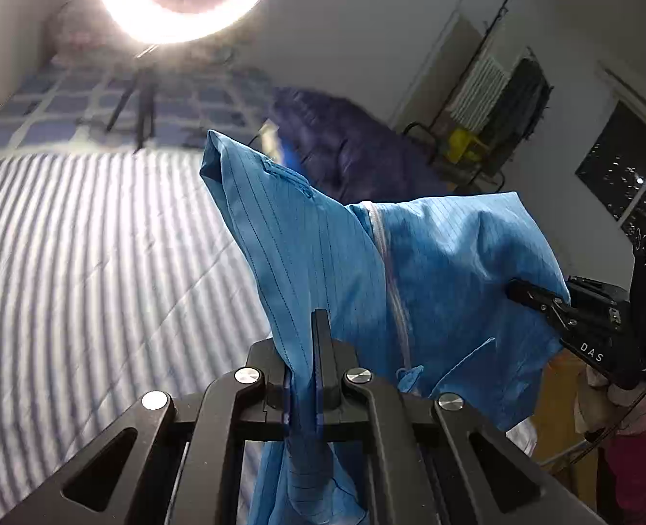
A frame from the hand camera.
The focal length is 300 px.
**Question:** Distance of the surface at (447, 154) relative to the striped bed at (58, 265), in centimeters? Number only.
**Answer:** 248

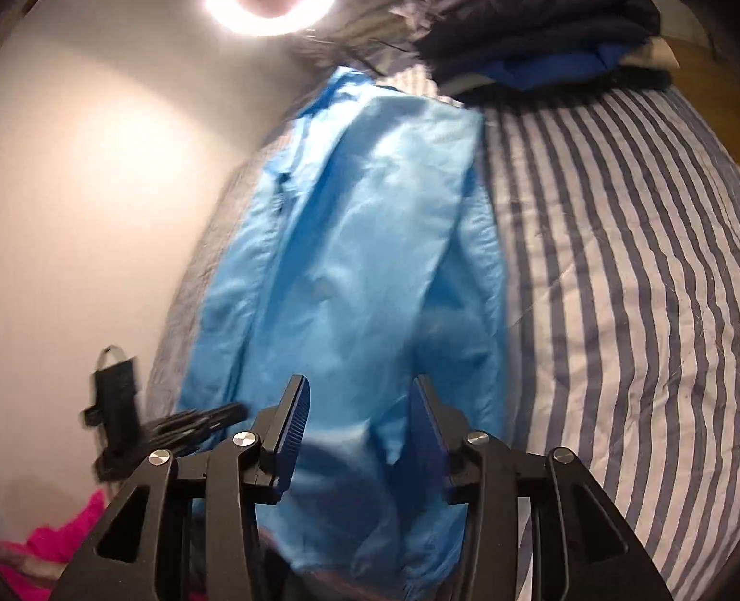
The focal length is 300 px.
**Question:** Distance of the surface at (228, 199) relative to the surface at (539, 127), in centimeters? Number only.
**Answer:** 64

